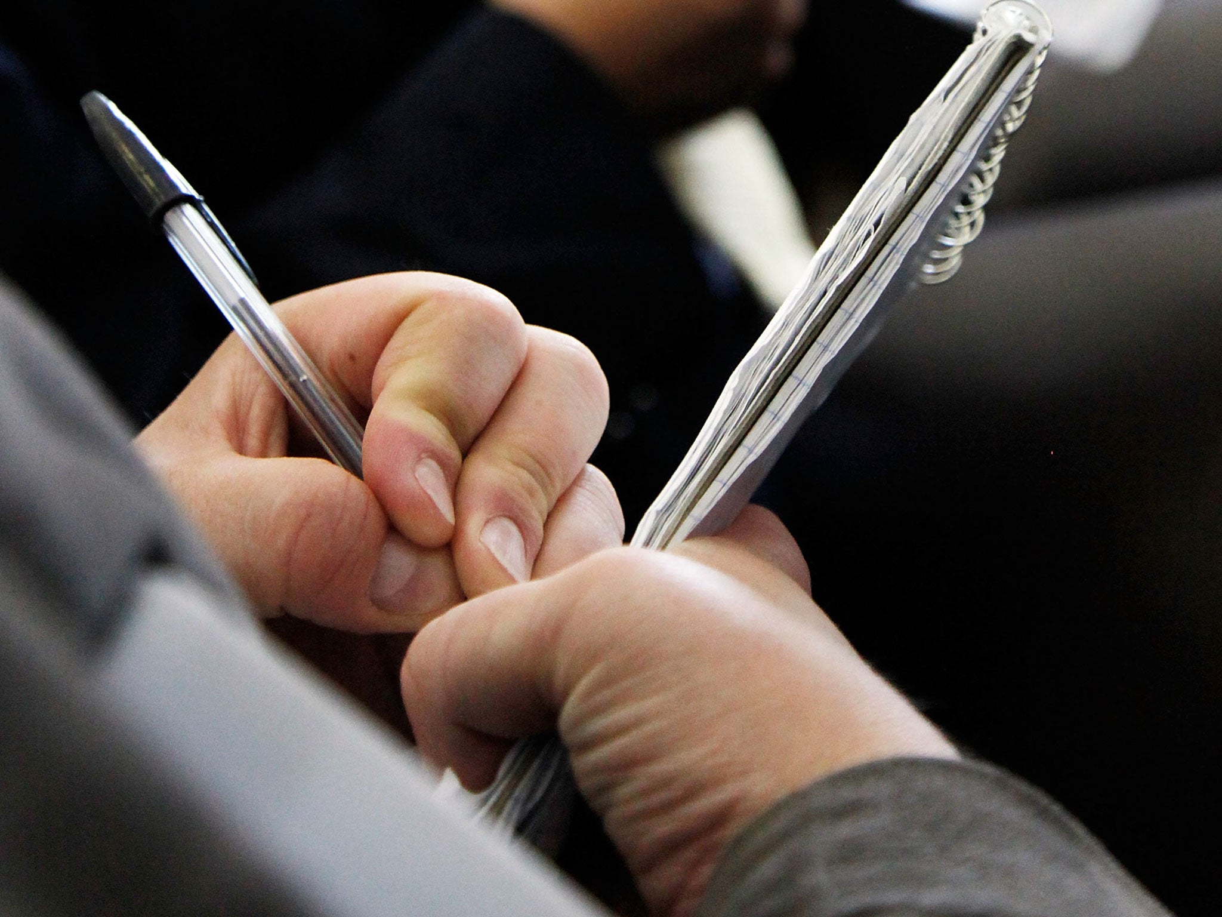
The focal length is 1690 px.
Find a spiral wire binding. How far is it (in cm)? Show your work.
Location: (979, 186)
Edges: (932, 284), (1045, 49)
Size in the image = √((1045 - 932)² + (284 - 49)²) = 261 px
Physical size ≈ 4.9 cm
Distance from the camera = focal length · physical size / size in the image = 1690 · 4.9 / 261 = 31.7 cm
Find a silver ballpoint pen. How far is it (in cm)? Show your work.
Location: (224, 279)
Edges: (88, 95), (360, 473)
Size in the image = √((360 - 88)² + (473 - 95)²) = 466 px
Physical size ≈ 8.7 cm
Distance from the camera = focal length · physical size / size in the image = 1690 · 8.7 / 466 = 31.6 cm
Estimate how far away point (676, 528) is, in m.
0.280
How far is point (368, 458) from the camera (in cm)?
29.8
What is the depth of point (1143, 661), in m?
0.338
